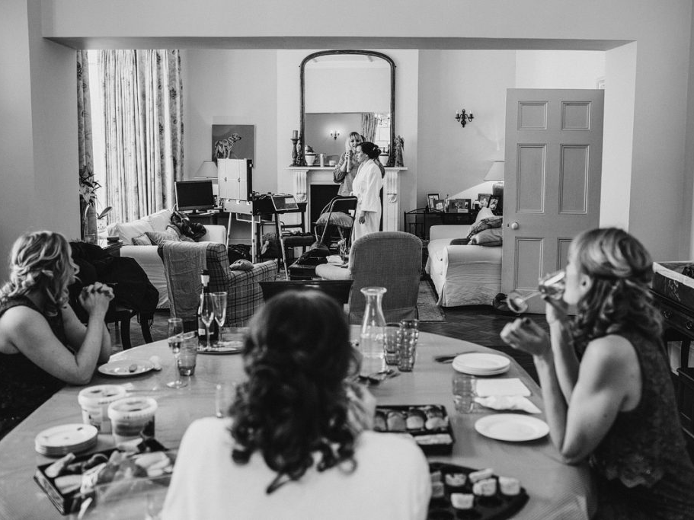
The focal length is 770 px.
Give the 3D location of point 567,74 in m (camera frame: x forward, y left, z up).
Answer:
(8.85, -2.55, 2.13)

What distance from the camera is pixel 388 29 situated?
5007 millimetres

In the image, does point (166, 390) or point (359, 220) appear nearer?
point (166, 390)

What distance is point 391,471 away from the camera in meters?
1.19

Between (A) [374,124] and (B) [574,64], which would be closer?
(B) [574,64]

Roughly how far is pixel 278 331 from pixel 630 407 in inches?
39.8

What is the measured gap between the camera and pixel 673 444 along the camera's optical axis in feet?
5.95

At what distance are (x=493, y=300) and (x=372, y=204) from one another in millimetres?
2066

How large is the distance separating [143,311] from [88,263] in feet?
2.64

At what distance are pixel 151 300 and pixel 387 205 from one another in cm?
665

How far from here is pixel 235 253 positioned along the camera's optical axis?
779 cm

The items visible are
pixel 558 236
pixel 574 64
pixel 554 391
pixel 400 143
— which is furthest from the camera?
pixel 400 143

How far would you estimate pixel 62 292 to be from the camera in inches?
98.7

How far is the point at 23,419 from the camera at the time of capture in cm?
246

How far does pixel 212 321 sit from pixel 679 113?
12.2 feet

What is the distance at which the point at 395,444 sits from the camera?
1.22 m

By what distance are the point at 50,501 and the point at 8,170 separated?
382cm

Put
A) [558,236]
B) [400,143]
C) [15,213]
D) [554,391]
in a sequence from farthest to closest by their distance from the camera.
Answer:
1. [400,143]
2. [558,236]
3. [15,213]
4. [554,391]

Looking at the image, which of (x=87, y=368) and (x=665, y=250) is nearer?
(x=87, y=368)

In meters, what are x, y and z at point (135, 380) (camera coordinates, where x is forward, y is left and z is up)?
(2.45, 0.67, -0.38)

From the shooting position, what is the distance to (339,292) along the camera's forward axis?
3.73 m

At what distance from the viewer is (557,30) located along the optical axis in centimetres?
499

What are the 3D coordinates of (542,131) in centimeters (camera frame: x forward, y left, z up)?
(665, -170, 112)
